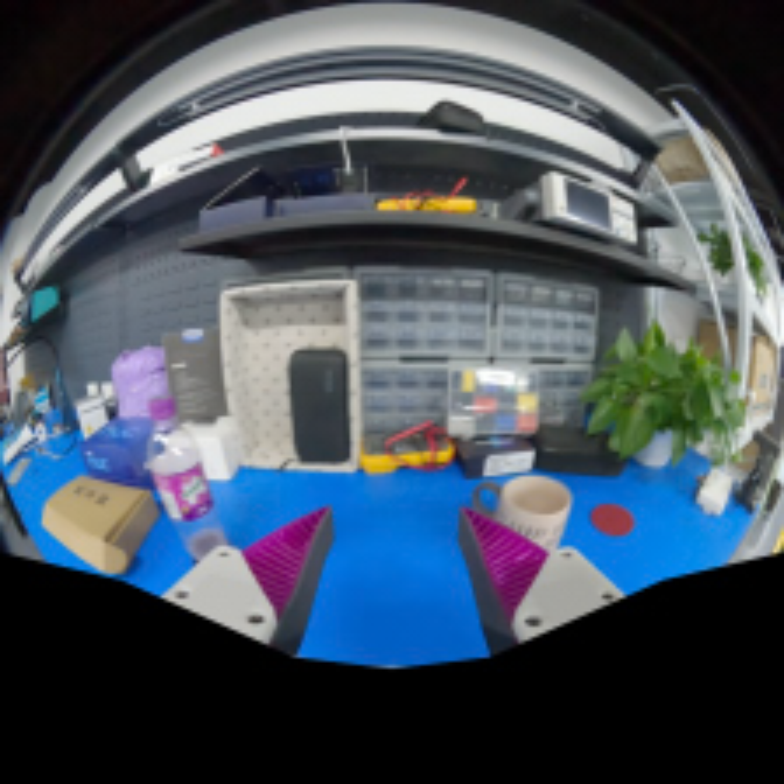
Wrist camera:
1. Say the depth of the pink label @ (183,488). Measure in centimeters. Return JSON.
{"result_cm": 23.0}
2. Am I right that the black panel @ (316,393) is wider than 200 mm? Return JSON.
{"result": false}
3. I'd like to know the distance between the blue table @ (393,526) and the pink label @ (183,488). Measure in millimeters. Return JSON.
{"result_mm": 293}
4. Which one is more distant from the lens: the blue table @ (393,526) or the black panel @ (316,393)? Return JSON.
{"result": "black panel"}
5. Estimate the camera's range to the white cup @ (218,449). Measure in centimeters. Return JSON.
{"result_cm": 49.0}
